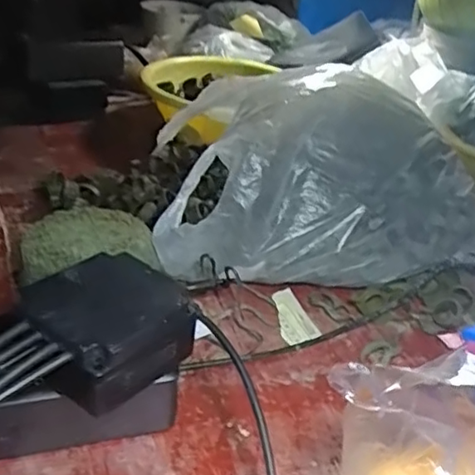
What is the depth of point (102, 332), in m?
0.330
